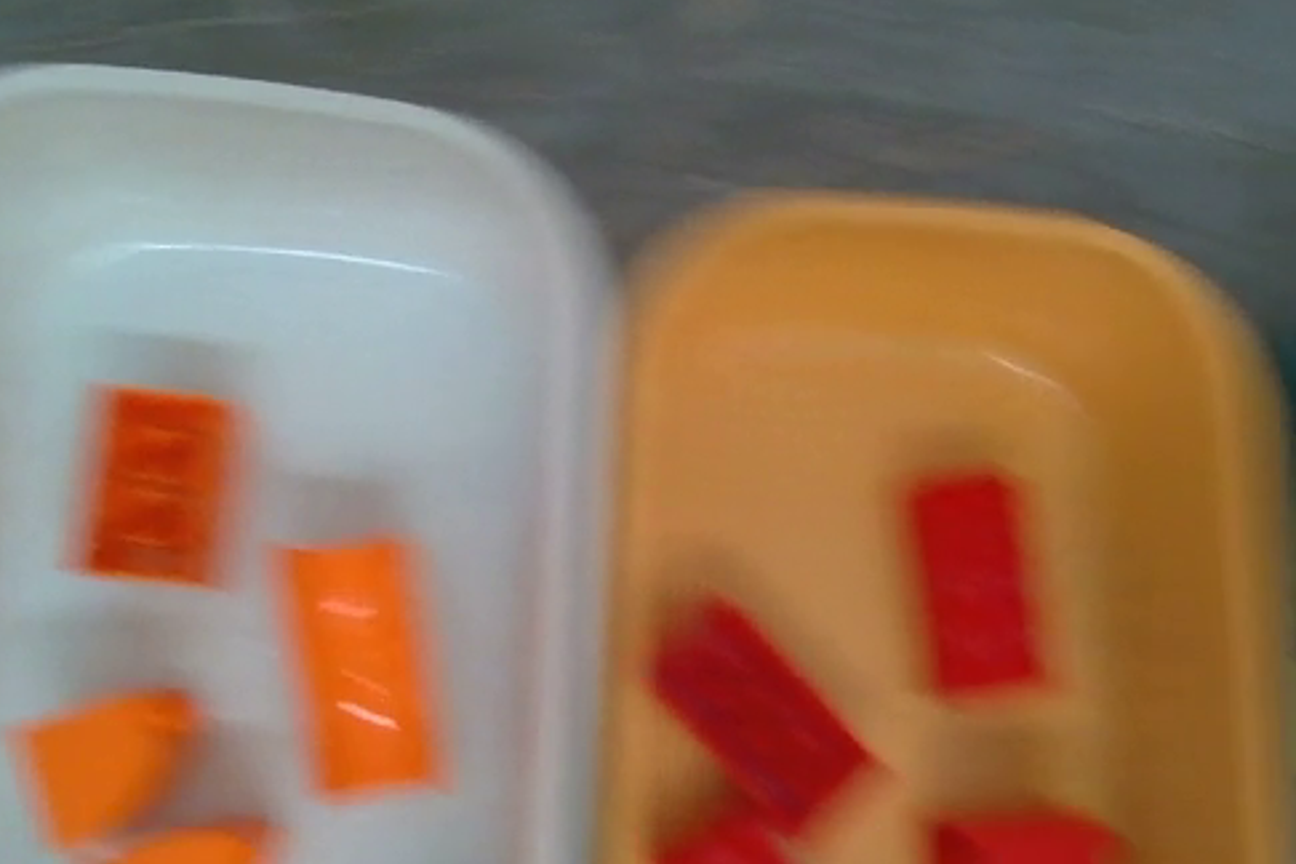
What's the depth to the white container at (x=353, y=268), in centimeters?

Its depth is about 28.5 centimeters.

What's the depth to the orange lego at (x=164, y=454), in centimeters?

Its depth is about 25.9 centimeters.

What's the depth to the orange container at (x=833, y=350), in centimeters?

Its depth is about 31.1 centimeters.

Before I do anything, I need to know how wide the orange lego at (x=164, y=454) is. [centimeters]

Looks like 3.0 centimeters.

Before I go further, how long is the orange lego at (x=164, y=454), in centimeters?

I'd say 4.7 centimeters.

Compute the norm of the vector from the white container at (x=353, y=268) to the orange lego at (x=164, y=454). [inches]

Roughly 2.8 inches in a straight line.

